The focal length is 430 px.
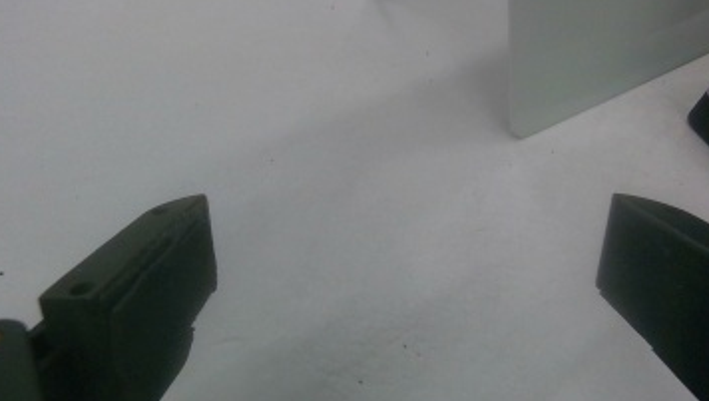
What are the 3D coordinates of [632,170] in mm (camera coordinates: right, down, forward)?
(116, -12, 176)

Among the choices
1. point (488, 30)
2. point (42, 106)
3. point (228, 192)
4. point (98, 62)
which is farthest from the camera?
point (488, 30)

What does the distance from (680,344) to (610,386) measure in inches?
2.36

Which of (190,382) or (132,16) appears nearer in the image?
(190,382)

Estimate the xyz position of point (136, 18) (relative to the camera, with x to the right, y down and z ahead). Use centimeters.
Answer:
(-12.5, -10.4, 24.5)

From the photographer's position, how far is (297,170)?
6.92 inches

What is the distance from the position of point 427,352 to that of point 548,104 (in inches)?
4.73

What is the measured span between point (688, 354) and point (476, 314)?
0.07m

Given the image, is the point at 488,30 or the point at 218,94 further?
the point at 488,30

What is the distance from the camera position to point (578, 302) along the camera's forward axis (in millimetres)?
141

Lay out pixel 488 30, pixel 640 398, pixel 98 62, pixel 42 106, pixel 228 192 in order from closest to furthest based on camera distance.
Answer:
pixel 640 398 < pixel 228 192 < pixel 42 106 < pixel 98 62 < pixel 488 30

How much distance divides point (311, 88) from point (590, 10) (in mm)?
125

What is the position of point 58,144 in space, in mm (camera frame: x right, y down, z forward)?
(-125, -24, 183)

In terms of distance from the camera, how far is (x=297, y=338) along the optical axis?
134mm

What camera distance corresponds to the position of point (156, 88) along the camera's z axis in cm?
20.6

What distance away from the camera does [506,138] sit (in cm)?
18.7

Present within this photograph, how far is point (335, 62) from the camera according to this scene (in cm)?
22.0

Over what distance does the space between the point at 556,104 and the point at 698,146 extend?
0.211 ft

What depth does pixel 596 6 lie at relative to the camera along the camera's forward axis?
0.17 m

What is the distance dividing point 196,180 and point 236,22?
0.383 feet

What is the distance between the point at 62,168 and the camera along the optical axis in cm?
17.5

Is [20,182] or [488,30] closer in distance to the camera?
[20,182]

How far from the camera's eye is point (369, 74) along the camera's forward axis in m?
0.21
